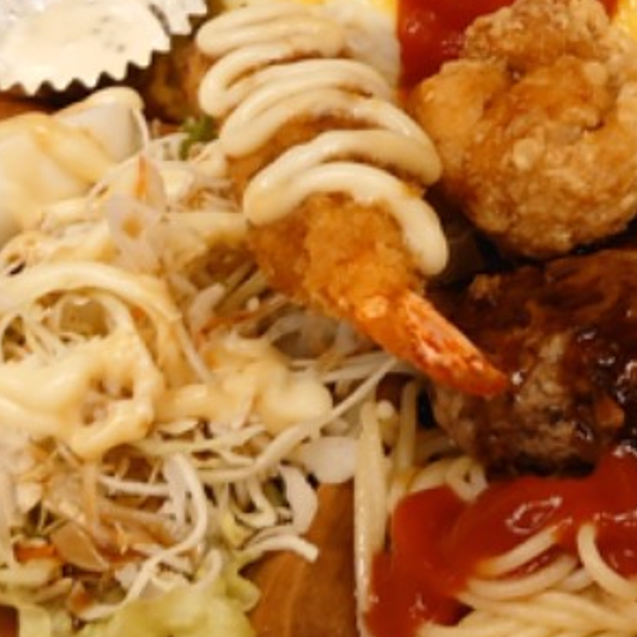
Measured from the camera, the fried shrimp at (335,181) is 0.611 metres away.
